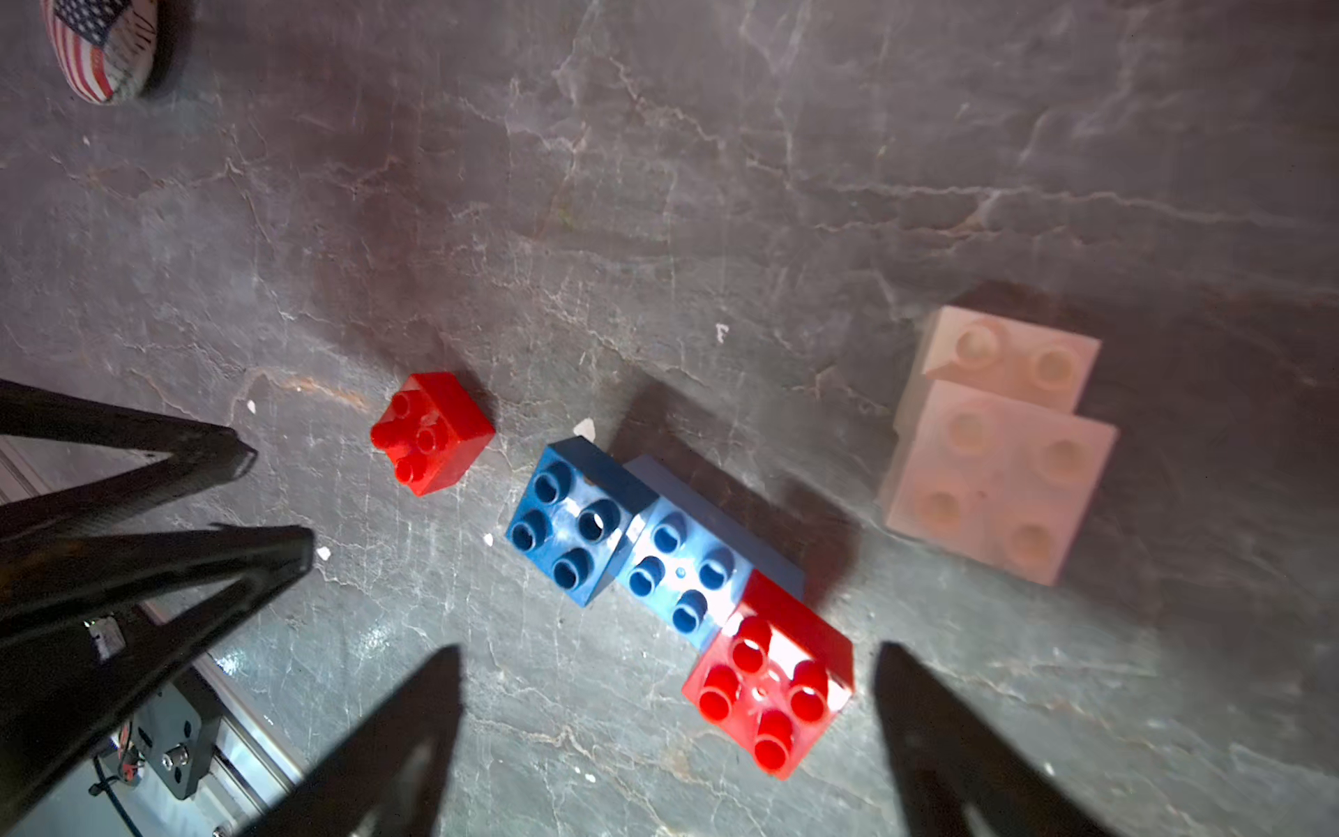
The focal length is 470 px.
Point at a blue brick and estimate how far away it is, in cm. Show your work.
Position in the image: (690, 565)
Endpoints: (654, 612), (727, 516)
Apparent span = sqrt((727 - 654)^2 + (612 - 516)^2) = 121 px
True span ≈ 3.5 cm
Distance = focal length * true span / apparent span = 470 * 3.5 / 121 = 13.6 cm
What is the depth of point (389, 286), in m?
0.197
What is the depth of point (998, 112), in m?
0.120
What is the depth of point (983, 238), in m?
0.123
